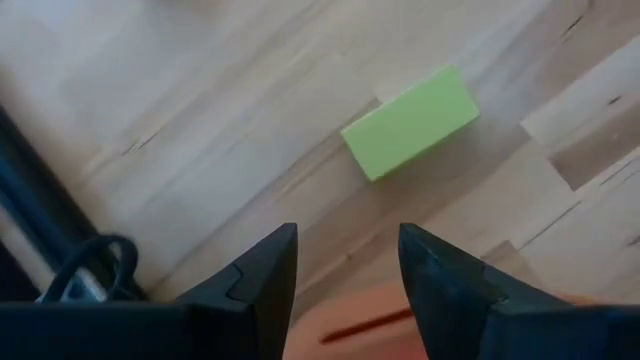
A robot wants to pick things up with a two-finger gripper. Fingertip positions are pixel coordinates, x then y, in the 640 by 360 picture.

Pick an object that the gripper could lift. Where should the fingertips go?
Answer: [[380, 82], [433, 171]]

